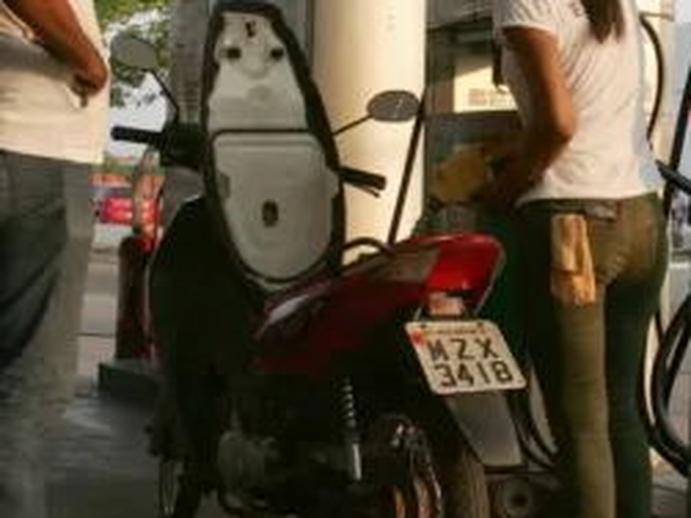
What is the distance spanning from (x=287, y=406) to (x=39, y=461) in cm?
81

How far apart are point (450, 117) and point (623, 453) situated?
2554mm

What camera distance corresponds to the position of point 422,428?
4.21m

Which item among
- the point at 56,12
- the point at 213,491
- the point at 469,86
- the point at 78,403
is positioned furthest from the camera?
the point at 78,403

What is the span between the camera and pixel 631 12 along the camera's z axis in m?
4.30

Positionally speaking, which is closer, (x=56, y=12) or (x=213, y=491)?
(x=56, y=12)

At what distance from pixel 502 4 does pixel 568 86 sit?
0.84ft

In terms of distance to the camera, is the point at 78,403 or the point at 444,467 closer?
the point at 444,467

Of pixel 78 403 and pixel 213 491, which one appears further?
pixel 78 403

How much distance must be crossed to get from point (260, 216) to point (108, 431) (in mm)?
2818

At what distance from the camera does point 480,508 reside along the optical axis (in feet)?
13.4

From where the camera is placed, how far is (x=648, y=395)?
17.6 ft

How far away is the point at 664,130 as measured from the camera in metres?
6.37

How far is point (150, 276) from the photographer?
548 cm

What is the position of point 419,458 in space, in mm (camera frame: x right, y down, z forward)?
(183, 488, 4219)

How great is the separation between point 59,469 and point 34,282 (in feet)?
8.99

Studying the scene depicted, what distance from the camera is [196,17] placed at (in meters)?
8.86

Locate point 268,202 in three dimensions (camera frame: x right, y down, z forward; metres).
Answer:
(-0.24, -0.17, 5.32)

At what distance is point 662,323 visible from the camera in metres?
6.02

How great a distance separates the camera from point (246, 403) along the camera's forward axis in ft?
16.2

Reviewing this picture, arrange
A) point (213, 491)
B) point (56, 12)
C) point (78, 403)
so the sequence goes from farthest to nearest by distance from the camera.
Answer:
point (78, 403)
point (213, 491)
point (56, 12)

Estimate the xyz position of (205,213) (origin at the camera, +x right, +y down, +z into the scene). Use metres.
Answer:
(-0.43, -0.14, 5.35)

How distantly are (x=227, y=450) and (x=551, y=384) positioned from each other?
3.77 feet
